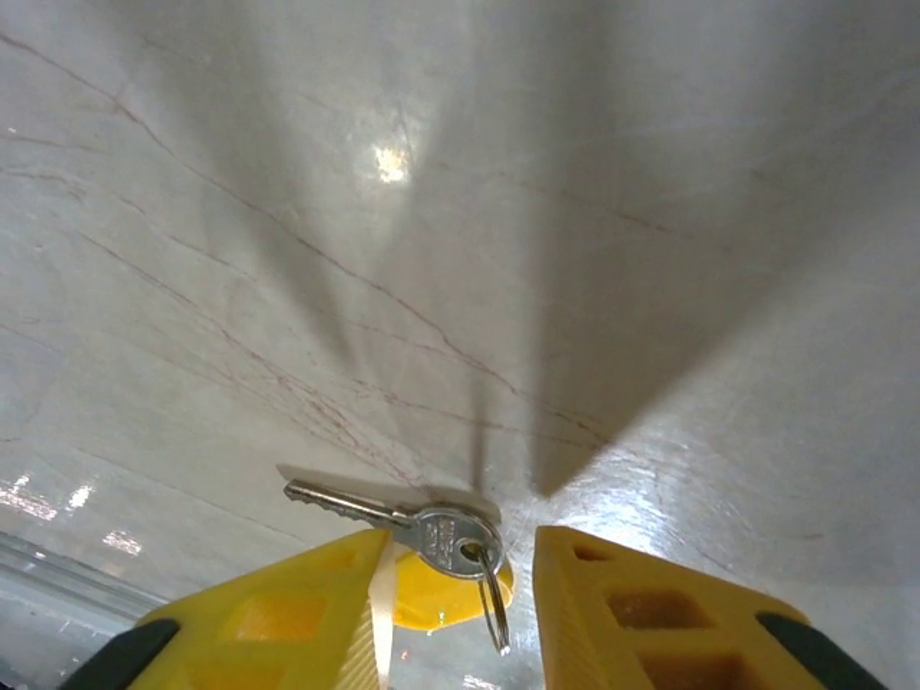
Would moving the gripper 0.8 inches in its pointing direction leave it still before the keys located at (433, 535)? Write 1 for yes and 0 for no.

0

